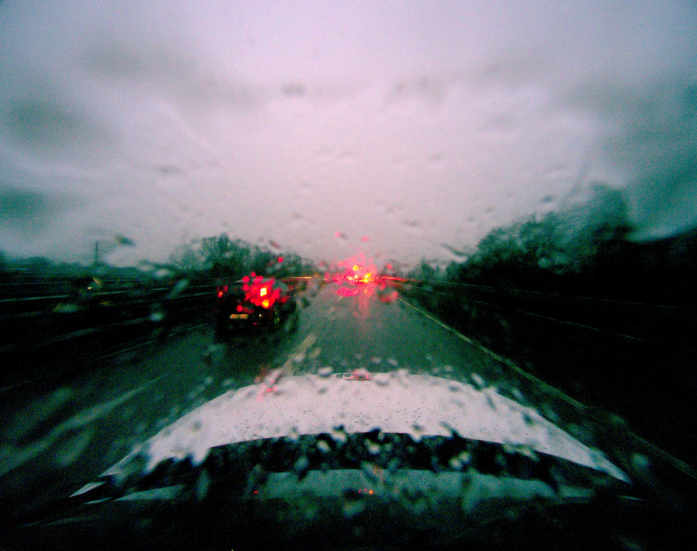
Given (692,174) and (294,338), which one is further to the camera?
(692,174)

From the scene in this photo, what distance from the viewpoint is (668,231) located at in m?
6.21

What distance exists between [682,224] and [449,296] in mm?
6194

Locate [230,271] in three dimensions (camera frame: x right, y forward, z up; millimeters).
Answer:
(-2764, 5849, 50)

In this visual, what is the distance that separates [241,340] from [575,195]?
13267mm

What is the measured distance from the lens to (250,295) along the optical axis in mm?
6061

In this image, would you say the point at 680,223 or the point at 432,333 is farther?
the point at 680,223

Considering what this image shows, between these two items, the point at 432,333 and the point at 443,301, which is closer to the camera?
the point at 432,333

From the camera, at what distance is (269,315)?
6.35m

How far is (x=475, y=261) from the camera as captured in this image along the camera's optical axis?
14836mm

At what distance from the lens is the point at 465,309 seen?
944 centimetres

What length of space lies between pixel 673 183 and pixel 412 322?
9.59m

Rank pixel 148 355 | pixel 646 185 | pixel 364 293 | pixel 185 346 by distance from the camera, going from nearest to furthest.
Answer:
pixel 148 355 → pixel 185 346 → pixel 646 185 → pixel 364 293

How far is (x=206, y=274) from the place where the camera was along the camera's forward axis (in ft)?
18.5

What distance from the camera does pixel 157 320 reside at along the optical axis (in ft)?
26.1

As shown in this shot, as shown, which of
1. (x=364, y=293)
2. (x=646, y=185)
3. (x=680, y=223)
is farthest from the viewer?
(x=364, y=293)

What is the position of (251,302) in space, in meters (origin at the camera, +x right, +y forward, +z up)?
(-2.32, 5.91, -0.64)

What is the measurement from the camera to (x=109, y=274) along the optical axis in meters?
21.1

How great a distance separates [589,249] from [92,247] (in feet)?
99.2

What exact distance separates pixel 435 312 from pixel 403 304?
3.60 meters

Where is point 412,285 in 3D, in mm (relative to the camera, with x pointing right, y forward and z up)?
(4049, 17939, -748)

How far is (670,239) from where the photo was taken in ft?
19.7

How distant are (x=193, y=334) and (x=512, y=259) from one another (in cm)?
1291
